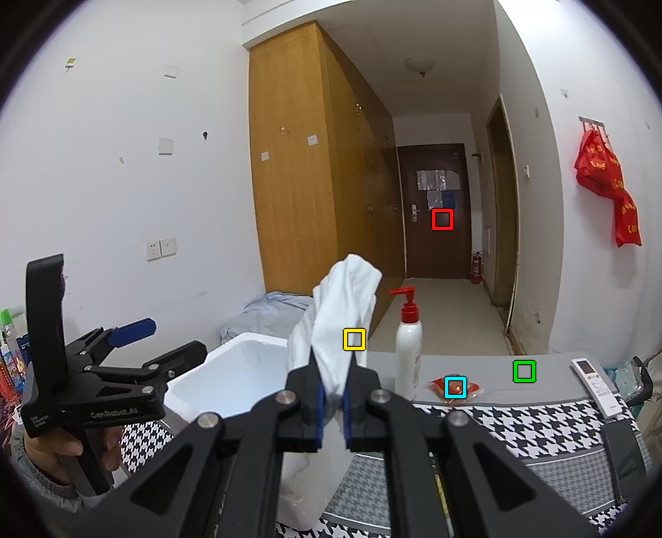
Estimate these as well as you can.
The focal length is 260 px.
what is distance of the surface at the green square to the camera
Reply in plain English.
I'd say 37.9 centimeters.
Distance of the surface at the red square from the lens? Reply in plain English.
The surface at the red square sits about 341.1 centimeters away.
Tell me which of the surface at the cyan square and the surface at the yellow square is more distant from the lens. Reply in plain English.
It's the surface at the cyan square.
